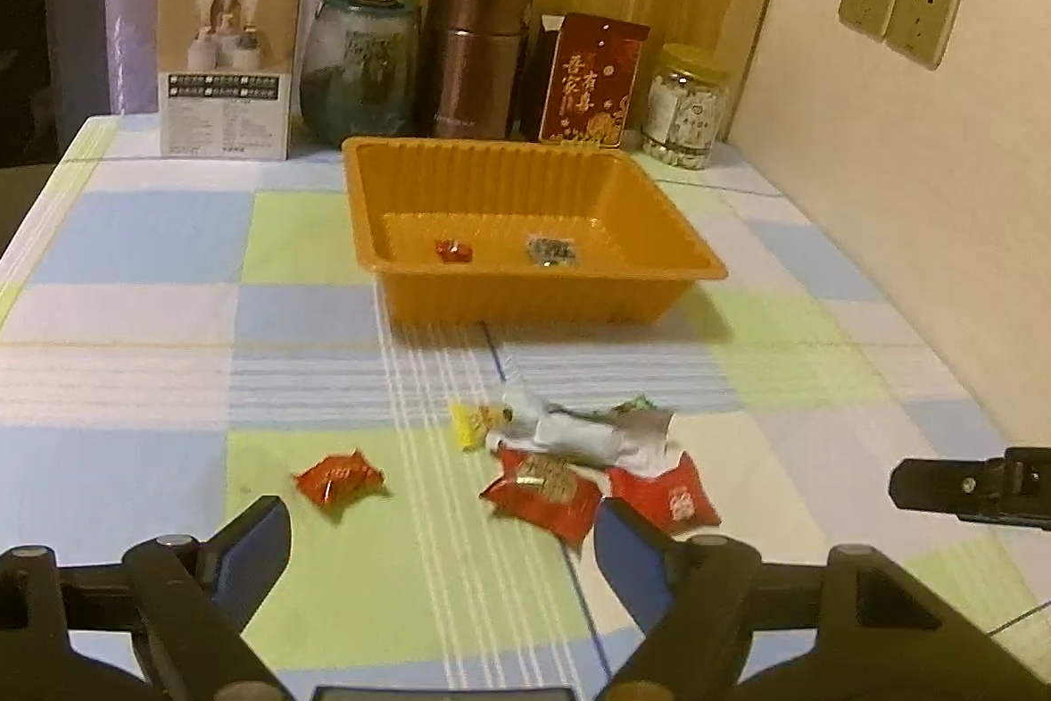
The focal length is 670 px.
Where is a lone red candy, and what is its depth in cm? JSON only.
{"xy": [338, 479], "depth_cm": 33.1}
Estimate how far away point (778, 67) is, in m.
0.743
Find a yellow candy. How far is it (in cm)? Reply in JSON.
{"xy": [472, 425], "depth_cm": 38.9}
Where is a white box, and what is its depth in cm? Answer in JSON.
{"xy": [230, 62], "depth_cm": 55.9}
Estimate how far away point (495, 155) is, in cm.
57.5
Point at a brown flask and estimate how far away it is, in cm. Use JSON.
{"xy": [475, 54], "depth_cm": 63.5}
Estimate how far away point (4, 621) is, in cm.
7.3
